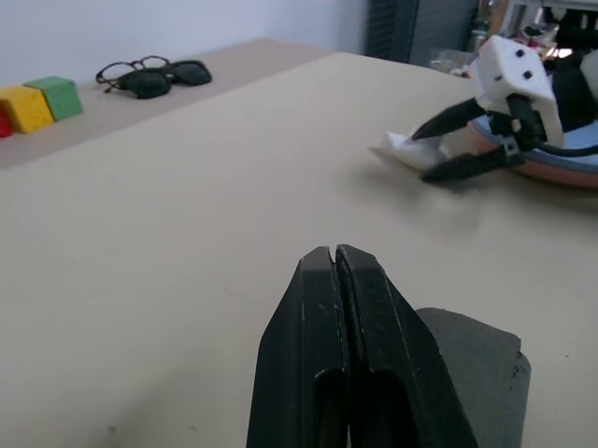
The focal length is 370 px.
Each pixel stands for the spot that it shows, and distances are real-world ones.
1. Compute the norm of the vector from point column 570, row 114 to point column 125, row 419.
349 mm
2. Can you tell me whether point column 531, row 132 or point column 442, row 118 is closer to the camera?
point column 531, row 132
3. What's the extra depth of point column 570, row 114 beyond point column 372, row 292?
204 mm
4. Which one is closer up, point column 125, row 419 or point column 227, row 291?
point column 125, row 419
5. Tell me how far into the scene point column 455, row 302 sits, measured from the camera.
221 mm
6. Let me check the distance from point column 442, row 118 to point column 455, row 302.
194 mm
